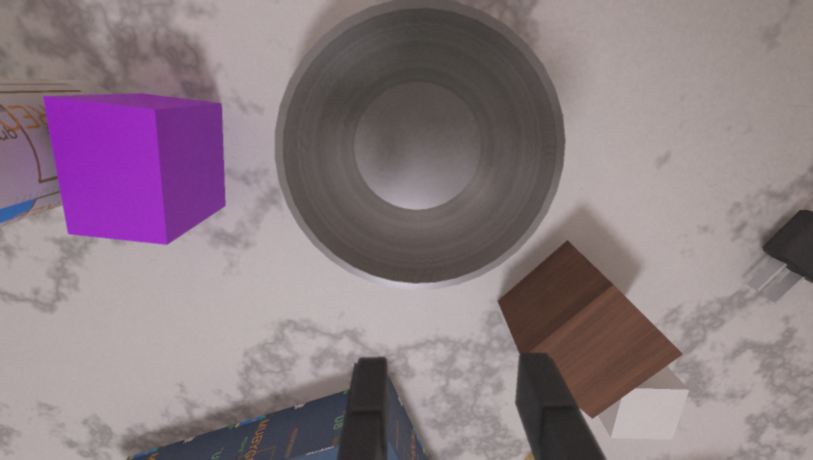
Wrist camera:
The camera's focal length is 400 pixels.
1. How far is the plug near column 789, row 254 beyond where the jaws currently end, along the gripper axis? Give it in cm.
8.2
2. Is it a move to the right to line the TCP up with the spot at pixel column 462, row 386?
Yes
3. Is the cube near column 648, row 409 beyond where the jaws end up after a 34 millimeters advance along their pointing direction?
Yes
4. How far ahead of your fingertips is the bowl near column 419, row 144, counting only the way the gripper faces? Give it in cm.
9.3
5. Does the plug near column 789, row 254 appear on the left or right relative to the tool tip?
right
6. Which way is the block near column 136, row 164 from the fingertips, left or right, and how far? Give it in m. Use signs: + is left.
+0.100
